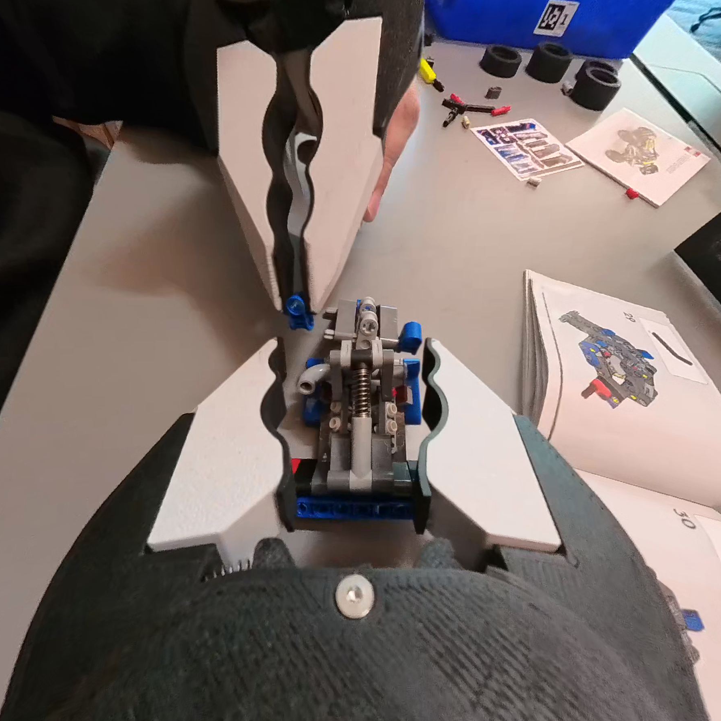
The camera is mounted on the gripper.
| straight-line distance the open instruction booklet @ <622, 380> to the sticker sheet @ <525, 146> | 25.9 cm |
| the open instruction booklet @ <622, 380>/the sticker sheet @ <525, 146> farther from lens | the sticker sheet |
| the spot at pixel <426, 655> depth estimate | 4.3 cm |
| depth of the blue connector @ <298, 312> | 12.8 cm |
| the grey table @ <134, 316> distance from lens | 17.7 cm |
| the spot at pixel <379, 38> observed depth | 11.6 cm |
